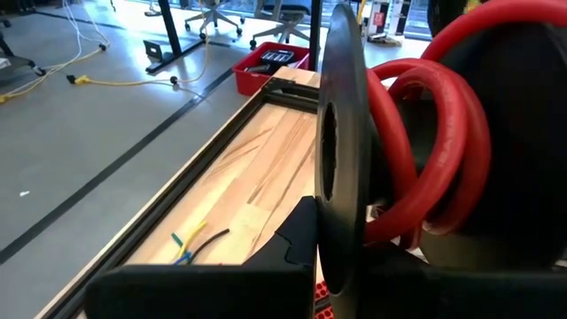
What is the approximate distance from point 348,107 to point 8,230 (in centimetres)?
192.4

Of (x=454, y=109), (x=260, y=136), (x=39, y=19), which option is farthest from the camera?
(x=39, y=19)

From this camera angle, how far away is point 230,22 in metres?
3.116

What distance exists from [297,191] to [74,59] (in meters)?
3.252

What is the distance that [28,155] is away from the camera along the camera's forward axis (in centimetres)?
176.9

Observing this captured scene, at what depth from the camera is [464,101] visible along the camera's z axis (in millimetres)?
75

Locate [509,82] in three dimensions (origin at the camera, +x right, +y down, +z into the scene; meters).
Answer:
(0.058, -0.020, 0.073)

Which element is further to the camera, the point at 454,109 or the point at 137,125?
the point at 137,125

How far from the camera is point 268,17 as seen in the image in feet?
8.520

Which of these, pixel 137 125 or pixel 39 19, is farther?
pixel 39 19

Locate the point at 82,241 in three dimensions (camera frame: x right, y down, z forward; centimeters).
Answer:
(-95.7, 37.2, 133.4)

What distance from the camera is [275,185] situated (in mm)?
464

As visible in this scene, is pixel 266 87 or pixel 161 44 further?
pixel 161 44

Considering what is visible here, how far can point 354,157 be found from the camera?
61 mm

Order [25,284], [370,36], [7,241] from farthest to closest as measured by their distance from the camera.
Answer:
[370,36], [7,241], [25,284]

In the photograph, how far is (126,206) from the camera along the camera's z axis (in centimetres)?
148.0

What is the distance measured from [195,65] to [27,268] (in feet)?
6.460

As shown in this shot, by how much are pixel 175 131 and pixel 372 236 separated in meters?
2.015

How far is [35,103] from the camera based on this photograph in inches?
86.91

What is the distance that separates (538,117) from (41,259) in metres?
1.729

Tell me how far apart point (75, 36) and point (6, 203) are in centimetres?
248.8

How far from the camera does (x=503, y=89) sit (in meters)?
0.074

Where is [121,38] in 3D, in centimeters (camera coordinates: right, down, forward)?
(-181.1, -136.4, 312.7)
